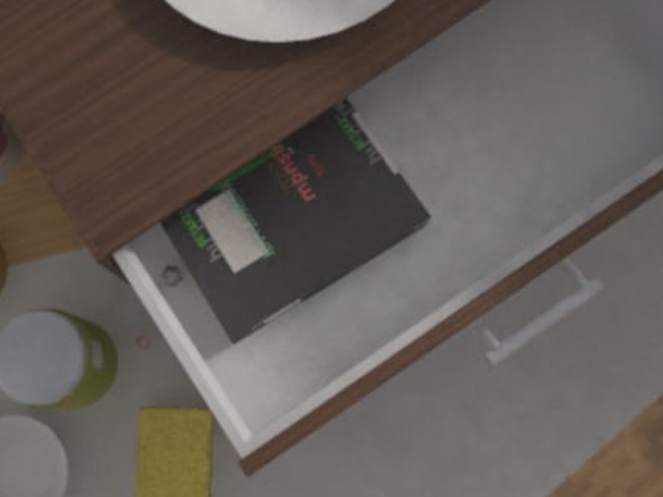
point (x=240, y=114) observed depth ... 52.5 cm
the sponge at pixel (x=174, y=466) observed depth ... 66.1 cm
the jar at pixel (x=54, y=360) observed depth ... 59.2 cm
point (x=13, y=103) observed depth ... 52.1 cm
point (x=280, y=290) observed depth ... 58.3 cm
